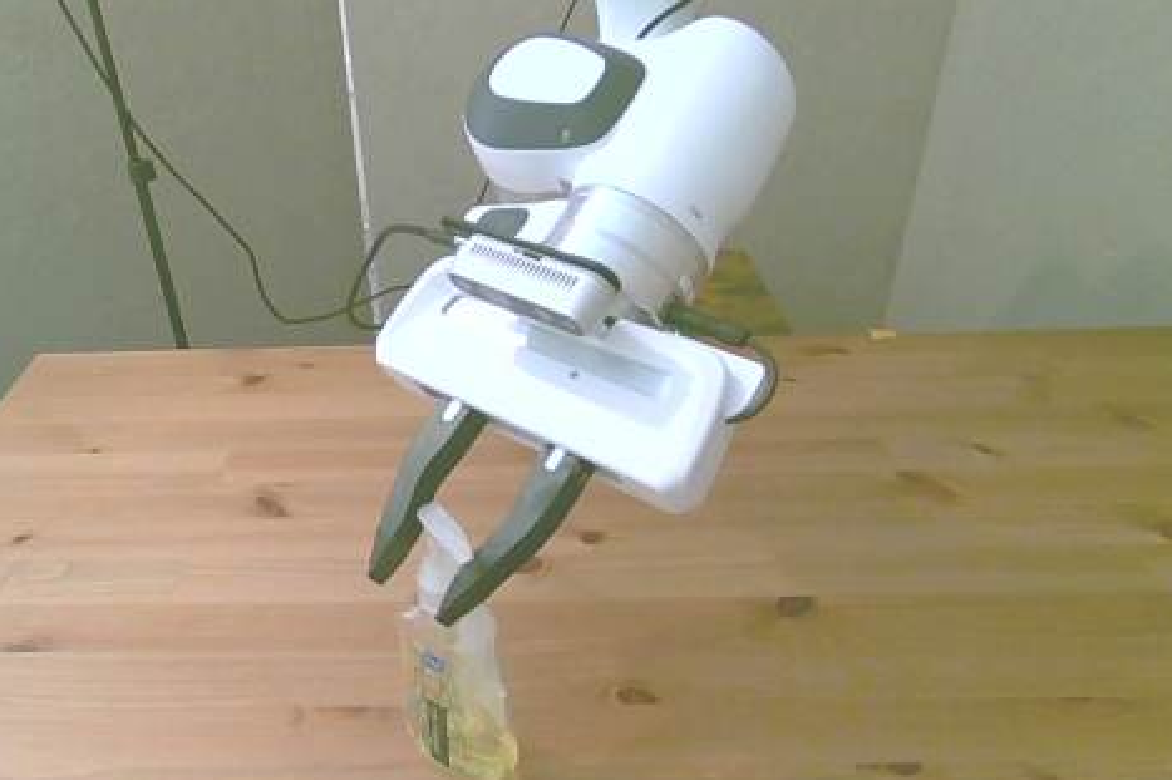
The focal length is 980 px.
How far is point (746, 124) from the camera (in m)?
0.50
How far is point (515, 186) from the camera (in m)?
0.56
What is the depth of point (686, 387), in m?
0.46
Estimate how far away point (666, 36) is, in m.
0.54
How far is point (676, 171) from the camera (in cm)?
49.5
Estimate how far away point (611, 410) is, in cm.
46.9
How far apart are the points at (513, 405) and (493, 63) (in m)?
0.20
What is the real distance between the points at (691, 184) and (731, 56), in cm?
7.5
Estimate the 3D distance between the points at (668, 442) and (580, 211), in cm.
13.0
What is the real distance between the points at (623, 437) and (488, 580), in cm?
9.6
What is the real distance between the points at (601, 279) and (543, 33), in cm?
15.6
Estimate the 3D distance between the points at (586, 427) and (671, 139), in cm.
15.5
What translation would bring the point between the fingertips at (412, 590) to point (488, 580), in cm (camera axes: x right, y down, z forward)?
3.7, -0.7, -1.1
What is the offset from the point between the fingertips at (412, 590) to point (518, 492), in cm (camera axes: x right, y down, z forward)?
5.2, -5.0, -1.2
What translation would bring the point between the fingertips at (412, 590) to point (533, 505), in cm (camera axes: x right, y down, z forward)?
5.9, -4.4, -1.8
